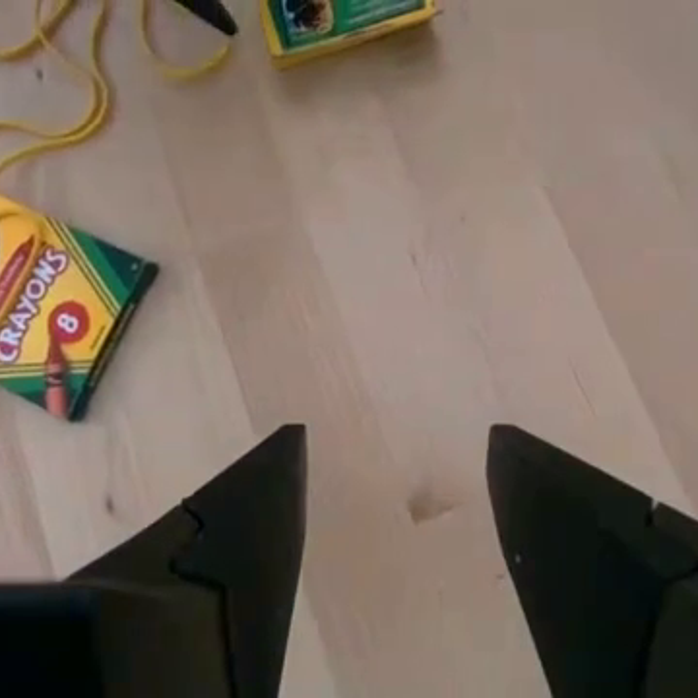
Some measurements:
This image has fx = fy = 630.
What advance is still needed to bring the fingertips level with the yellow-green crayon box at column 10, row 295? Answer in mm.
154 mm.
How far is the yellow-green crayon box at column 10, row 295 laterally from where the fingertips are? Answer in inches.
Left 5.9 in.
